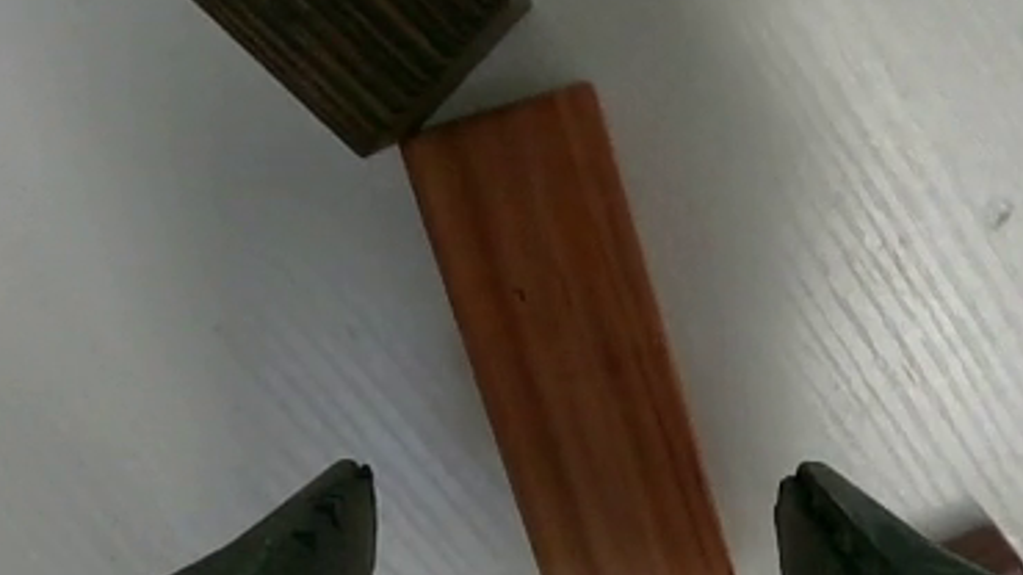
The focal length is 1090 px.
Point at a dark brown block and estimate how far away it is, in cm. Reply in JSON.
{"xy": [515, 183], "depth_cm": 15.7}
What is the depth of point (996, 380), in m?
0.175
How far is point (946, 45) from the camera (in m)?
0.163
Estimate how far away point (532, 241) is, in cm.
15.8
